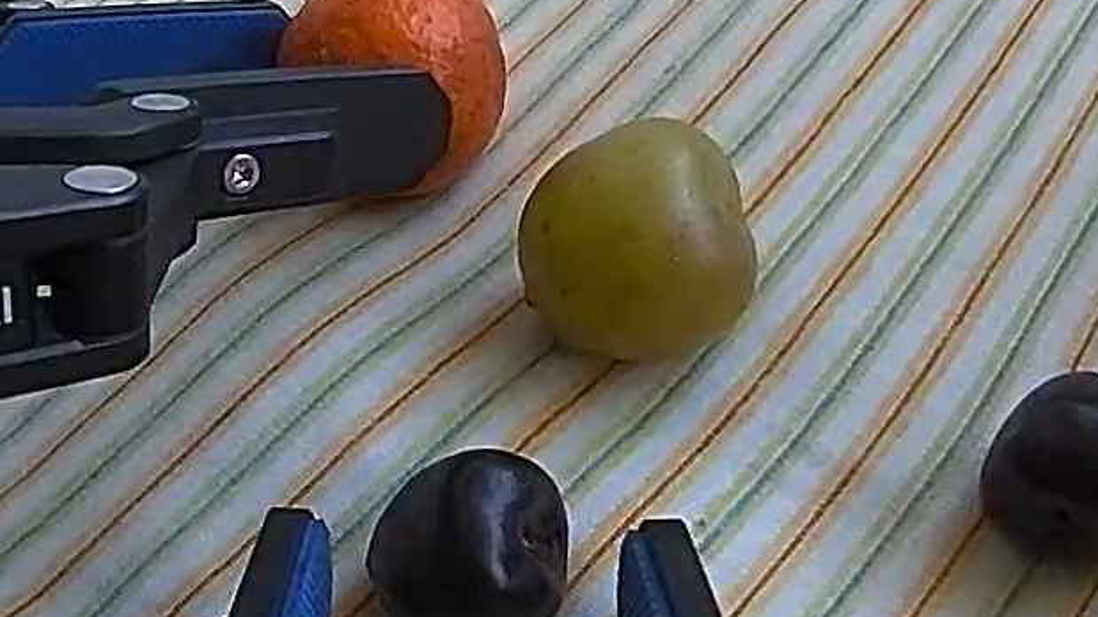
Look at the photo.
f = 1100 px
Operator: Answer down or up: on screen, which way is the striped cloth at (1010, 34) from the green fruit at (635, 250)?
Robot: Up
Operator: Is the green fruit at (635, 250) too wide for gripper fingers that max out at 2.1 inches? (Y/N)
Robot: N
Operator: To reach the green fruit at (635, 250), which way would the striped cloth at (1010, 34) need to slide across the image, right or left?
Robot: Left
